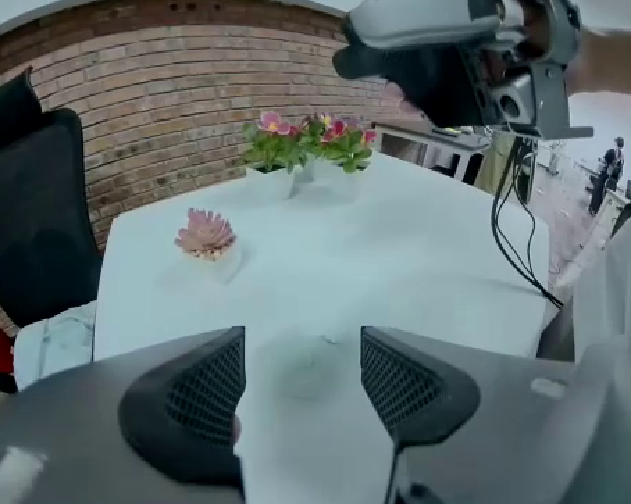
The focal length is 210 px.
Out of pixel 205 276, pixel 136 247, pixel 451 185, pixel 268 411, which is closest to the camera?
pixel 268 411

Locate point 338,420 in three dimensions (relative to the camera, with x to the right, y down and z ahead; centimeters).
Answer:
(1.8, 12.6, 13.7)

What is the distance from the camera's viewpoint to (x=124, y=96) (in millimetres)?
497

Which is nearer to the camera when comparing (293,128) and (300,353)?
(300,353)

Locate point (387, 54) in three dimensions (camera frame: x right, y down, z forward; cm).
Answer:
(5.3, -13.8, 10.8)

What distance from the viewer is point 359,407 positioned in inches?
5.67

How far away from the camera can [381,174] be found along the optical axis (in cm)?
51.3

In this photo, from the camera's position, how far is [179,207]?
1.172 feet

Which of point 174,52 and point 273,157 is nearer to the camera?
point 273,157

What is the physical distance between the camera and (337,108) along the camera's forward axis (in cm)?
119.3

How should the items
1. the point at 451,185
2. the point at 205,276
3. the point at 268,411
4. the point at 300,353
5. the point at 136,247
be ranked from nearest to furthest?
the point at 268,411 < the point at 300,353 < the point at 205,276 < the point at 136,247 < the point at 451,185

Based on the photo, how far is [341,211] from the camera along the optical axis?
36.0 cm

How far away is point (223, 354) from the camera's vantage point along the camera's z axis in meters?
0.075

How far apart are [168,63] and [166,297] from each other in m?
0.965

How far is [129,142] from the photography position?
611 mm

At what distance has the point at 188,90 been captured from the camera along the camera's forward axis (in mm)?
648

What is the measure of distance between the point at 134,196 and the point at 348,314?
1.048 meters

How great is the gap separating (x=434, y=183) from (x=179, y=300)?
0.581 metres

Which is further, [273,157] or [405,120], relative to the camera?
[405,120]

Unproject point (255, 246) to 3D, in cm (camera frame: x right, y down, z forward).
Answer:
(-8.4, -0.7, 28.4)

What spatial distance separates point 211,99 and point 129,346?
1.010 meters

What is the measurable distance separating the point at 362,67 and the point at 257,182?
0.265 meters

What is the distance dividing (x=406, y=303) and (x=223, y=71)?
3.603 feet
